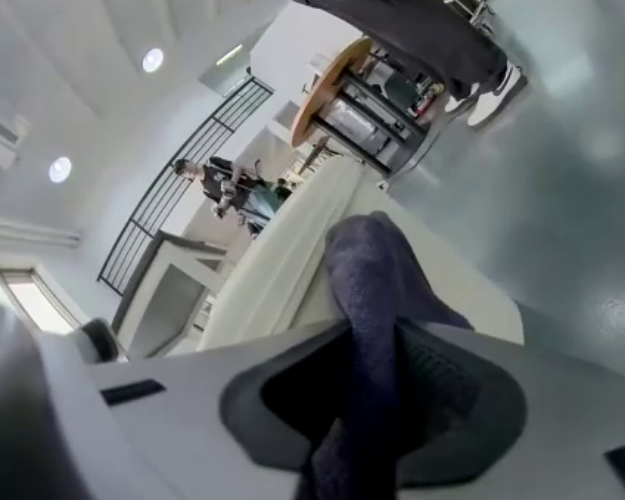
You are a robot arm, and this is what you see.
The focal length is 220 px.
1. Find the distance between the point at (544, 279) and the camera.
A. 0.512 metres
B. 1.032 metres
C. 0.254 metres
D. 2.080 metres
C
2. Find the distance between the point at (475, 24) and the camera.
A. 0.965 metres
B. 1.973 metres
A
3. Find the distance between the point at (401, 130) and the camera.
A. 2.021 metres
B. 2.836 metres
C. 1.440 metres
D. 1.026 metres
A
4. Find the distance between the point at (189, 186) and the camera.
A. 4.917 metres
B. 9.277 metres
A
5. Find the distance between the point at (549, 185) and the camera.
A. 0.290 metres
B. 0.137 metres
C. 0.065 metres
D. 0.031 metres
A
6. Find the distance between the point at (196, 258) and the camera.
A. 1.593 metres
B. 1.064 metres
B
